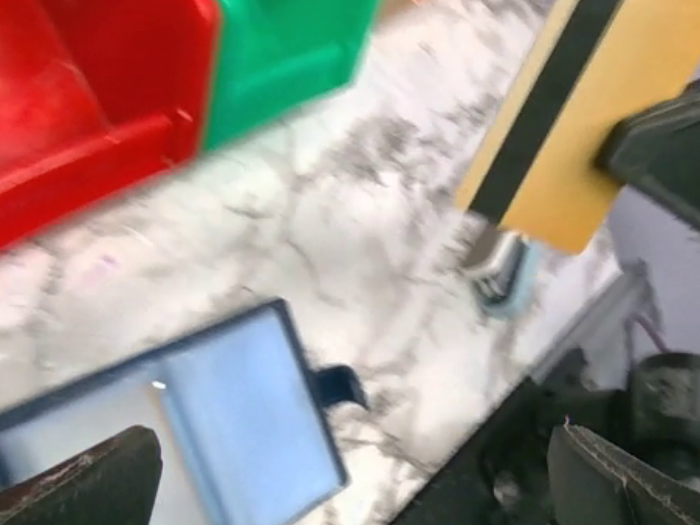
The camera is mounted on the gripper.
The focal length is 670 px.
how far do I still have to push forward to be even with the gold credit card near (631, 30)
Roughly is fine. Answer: 9 centimetres.
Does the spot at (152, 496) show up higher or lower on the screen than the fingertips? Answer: The spot at (152, 496) is lower in the frame.
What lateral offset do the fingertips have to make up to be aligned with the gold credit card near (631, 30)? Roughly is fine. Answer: 7 centimetres to the right, approximately.
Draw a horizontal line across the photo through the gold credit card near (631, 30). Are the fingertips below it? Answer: Yes.
